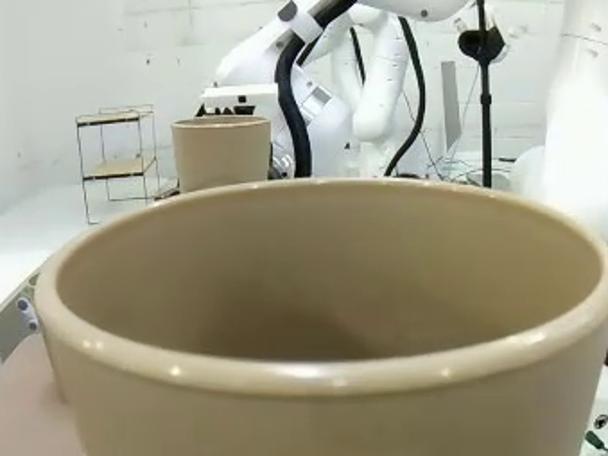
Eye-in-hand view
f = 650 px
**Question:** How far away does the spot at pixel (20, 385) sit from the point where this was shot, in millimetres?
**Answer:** About 802mm

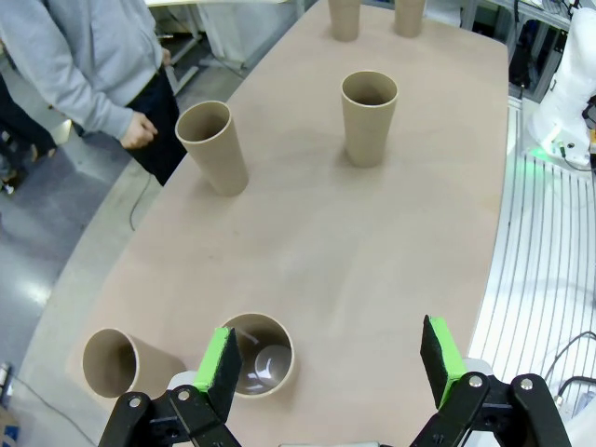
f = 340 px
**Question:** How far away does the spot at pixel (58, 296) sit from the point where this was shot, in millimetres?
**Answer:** About 1517mm

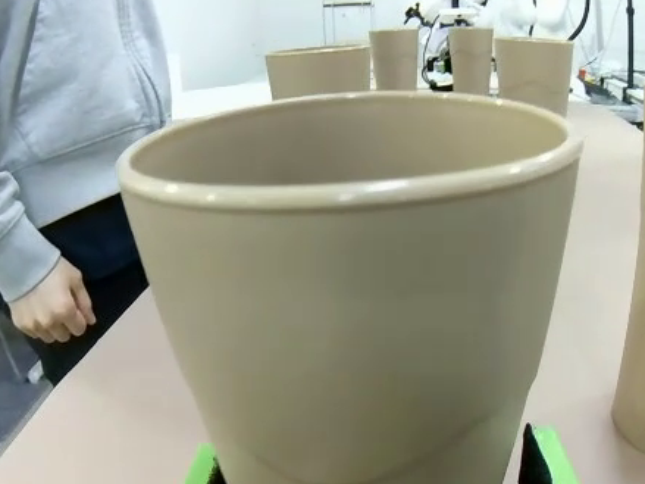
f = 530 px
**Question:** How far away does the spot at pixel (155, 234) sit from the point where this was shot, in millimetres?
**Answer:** About 73mm

